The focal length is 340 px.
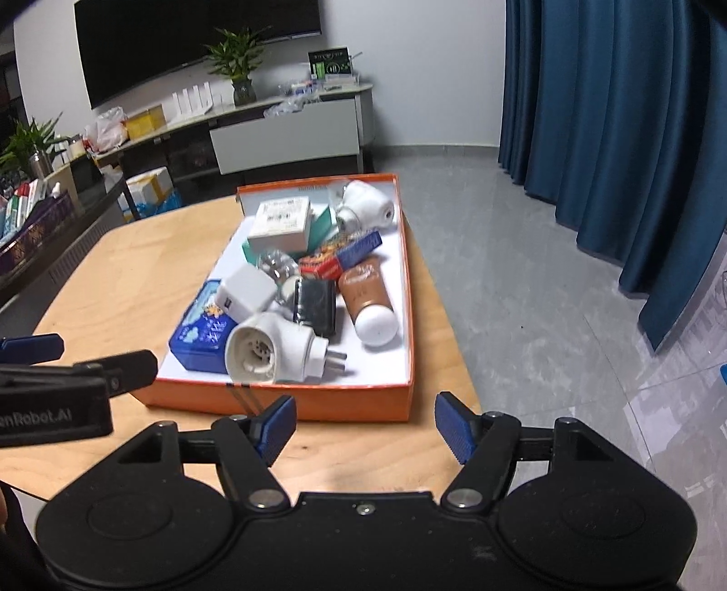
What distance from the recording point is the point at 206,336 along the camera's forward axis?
256 mm

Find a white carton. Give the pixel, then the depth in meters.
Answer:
[280,225], 0.324 meters

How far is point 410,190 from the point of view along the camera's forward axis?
4.600 ft

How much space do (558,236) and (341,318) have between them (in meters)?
1.130

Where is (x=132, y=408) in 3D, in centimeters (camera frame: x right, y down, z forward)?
(-21.0, 8.0, 24.7)

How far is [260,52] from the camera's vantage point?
1.109 m

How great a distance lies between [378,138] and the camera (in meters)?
1.657

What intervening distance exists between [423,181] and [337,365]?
4.670 feet

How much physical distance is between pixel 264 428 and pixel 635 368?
36.65 inches

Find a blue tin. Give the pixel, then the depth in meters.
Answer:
(202,334), 0.257 meters

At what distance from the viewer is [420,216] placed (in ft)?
4.032

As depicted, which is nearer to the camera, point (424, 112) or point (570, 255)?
point (570, 255)

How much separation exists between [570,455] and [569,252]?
1.191 m

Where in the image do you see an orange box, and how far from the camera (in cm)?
(355, 403), 21.4 cm

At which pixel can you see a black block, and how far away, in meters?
[316,305], 0.277 meters

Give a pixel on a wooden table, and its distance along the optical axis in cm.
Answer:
(136, 273), 40.7 cm

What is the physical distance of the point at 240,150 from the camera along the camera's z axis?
47.55 inches

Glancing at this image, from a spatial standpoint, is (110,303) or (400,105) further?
(400,105)

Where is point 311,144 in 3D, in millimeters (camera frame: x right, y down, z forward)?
(-219, -702, 1220)

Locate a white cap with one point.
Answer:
[375,326]

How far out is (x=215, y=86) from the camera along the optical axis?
1.319 metres

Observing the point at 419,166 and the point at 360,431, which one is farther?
the point at 419,166

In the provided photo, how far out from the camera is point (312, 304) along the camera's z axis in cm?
27.7
